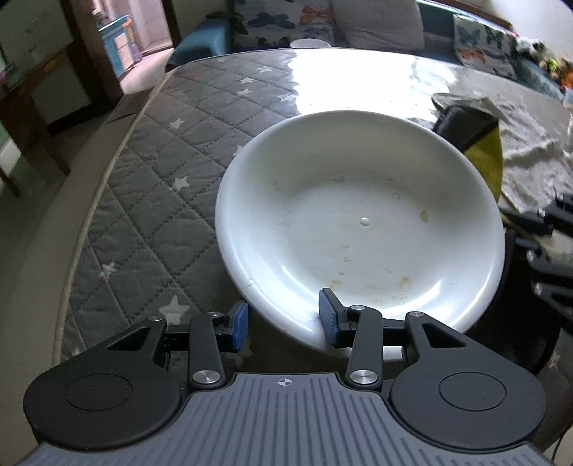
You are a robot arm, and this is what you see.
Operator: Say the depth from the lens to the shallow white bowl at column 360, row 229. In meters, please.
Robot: 0.197 m.
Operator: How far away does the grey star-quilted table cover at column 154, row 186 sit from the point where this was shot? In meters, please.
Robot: 0.258 m.
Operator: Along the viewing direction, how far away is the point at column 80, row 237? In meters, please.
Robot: 0.229 m.
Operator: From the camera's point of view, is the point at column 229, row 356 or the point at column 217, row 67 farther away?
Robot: The point at column 217, row 67.
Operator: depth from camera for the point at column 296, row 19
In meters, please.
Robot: 1.139 m.
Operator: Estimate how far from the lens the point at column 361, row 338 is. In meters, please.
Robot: 0.081 m.
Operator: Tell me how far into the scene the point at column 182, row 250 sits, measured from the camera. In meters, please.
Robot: 0.213 m.
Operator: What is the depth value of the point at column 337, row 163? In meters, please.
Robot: 0.222 m.
